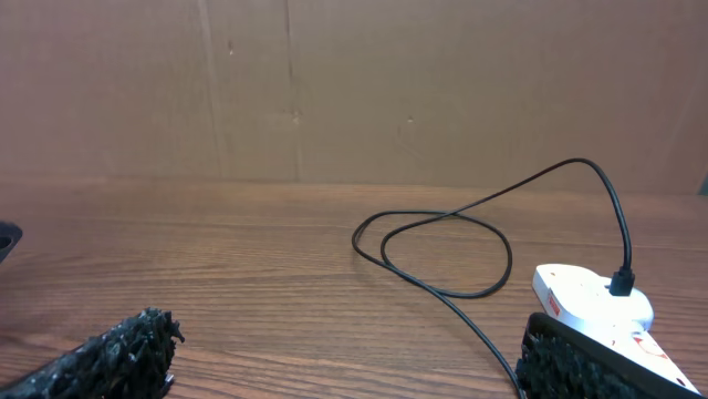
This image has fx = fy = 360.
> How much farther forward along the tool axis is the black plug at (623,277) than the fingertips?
15.7 centimetres
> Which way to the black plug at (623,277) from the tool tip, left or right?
right
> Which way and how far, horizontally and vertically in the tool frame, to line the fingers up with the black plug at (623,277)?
right 21.2 centimetres, down 10.0 centimetres
